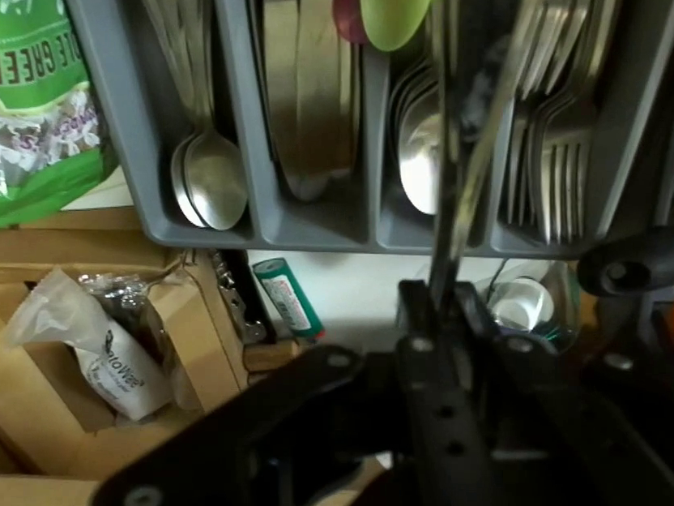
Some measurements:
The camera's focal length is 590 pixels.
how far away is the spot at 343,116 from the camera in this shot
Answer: 12.2 inches
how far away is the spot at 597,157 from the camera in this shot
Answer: 11.6 inches
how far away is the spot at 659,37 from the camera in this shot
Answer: 9.6 inches
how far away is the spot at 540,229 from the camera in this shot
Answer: 12.5 inches
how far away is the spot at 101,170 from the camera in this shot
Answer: 12.9 inches
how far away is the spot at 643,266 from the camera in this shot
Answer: 11.4 inches
